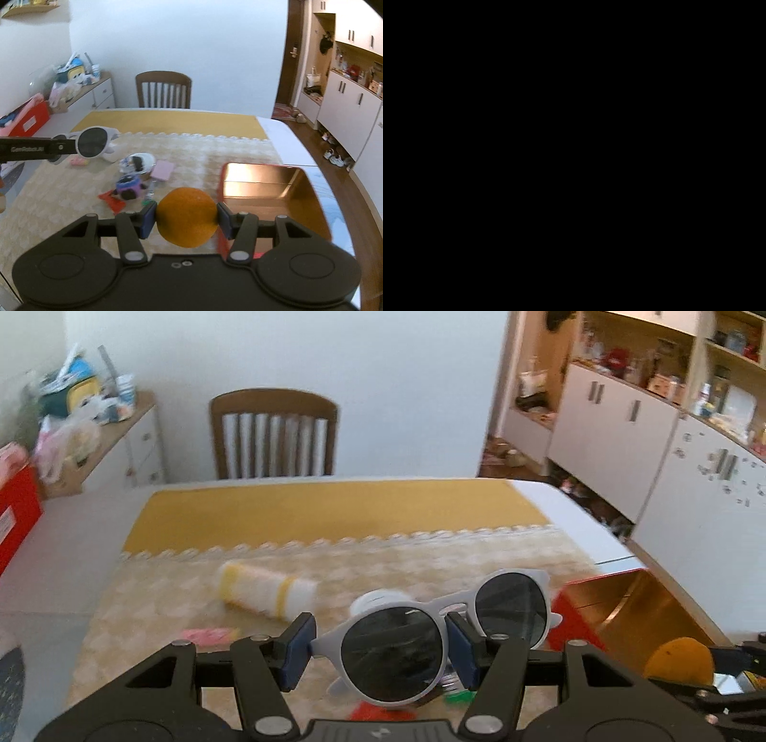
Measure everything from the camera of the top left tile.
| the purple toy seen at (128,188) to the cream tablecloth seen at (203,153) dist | 8.5 in |
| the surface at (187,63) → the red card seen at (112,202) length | 43.9 in |
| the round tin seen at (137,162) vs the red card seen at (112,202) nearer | the red card |
